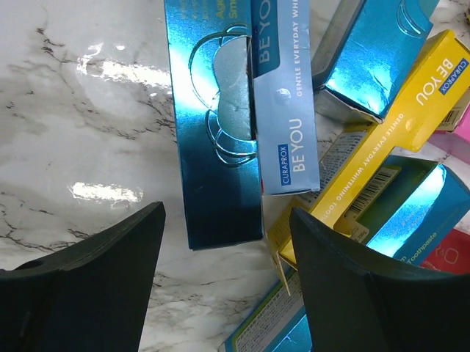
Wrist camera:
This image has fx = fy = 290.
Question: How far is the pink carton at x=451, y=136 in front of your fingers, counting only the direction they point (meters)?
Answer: Roughly 0.055 m.

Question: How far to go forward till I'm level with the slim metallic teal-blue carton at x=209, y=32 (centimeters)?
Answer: Roughly 5.3 cm.

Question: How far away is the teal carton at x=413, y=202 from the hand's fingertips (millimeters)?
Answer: Roughly 109 mm.

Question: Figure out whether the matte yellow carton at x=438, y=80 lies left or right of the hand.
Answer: Right.

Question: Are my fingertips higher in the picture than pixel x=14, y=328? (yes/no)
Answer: Yes.

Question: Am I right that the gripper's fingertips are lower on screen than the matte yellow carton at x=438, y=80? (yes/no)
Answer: Yes.

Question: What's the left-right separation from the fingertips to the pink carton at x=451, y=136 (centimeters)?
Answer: 14.1 cm to the right.

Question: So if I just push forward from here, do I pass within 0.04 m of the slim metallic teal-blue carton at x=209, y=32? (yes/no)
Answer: No.

